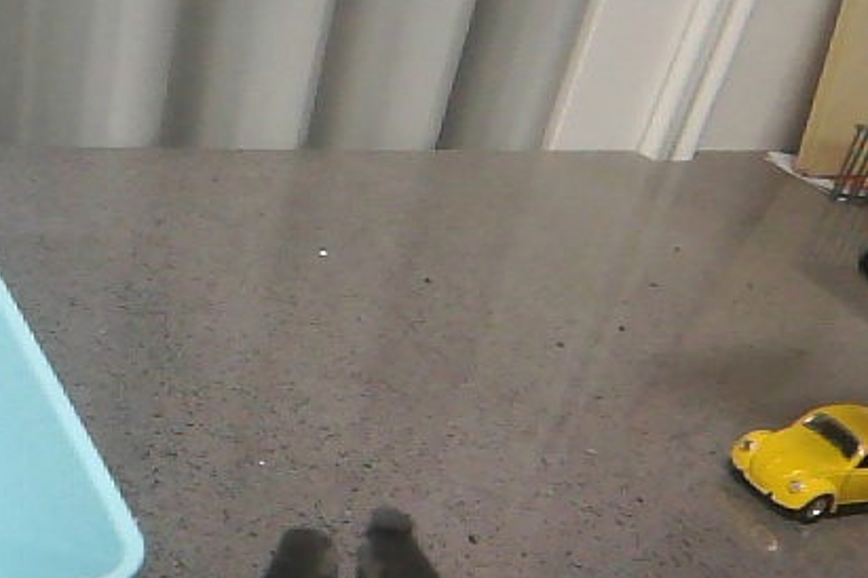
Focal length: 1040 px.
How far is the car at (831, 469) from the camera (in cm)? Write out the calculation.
Physical size ≈ 4.8 cm
Edge pixels: (822, 408), (837, 509)
Size in the image = √((837 - 822)² + (509 - 408)²) = 102 px
Depth = focal length × physical size / size in the image = 1040 × 4.8 / 102 = 48.9 cm
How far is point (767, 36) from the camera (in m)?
0.926
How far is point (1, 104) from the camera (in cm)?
65.5
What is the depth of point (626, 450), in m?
0.519
